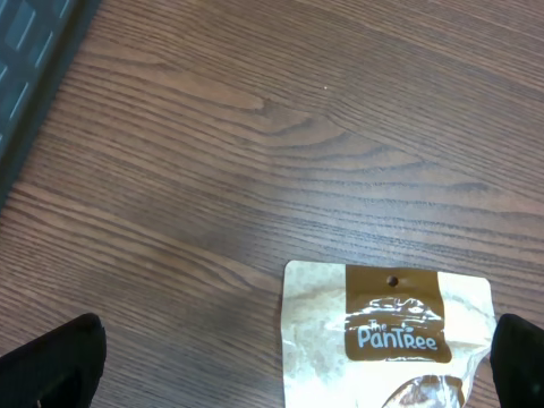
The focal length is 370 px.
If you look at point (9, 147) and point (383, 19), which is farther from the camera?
point (383, 19)

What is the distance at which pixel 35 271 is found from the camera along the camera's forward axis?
0.881 ft

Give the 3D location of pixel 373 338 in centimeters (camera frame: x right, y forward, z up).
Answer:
(6.7, 23.9, -8.9)

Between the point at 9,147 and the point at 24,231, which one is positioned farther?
the point at 24,231

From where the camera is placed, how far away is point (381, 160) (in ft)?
0.917

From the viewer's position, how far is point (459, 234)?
273 millimetres

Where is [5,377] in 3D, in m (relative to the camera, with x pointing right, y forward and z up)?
(-0.046, 0.066, -0.030)

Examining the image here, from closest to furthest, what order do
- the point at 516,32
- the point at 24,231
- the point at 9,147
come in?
the point at 9,147
the point at 24,231
the point at 516,32

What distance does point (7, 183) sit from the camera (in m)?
0.263

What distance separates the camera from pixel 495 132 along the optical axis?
0.283 metres

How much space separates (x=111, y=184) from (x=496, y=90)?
0.310 m

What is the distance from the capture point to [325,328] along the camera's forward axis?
0.804 ft

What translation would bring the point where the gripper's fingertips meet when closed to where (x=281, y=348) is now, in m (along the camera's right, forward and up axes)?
(0.003, 0.167, -0.069)

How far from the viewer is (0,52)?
20.6 centimetres

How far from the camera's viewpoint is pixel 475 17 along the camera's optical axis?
0.295m

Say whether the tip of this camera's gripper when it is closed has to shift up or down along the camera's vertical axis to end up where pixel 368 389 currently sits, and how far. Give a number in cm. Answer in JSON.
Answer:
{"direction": "down", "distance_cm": 8.6}

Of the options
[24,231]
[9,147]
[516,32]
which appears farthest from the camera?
[516,32]

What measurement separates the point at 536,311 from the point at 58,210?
364mm

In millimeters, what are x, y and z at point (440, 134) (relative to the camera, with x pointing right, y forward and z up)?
(133, 282, 55)

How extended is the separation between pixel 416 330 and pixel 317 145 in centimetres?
14.9

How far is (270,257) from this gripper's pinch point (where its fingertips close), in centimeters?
17.5

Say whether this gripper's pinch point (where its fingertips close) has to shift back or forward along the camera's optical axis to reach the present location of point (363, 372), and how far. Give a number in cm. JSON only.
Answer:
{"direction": "forward", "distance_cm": 13.9}

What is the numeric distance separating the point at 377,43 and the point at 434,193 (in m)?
0.128

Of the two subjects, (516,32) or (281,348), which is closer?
(281,348)

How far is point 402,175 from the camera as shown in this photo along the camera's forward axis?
278mm

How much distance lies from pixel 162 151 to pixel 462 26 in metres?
0.262

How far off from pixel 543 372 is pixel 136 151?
0.889ft
